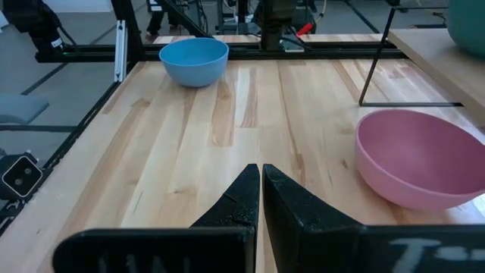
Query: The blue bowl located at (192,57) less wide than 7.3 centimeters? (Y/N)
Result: N
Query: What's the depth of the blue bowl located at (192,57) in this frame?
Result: about 58.9 centimeters
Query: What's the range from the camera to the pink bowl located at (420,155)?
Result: about 35.2 centimeters
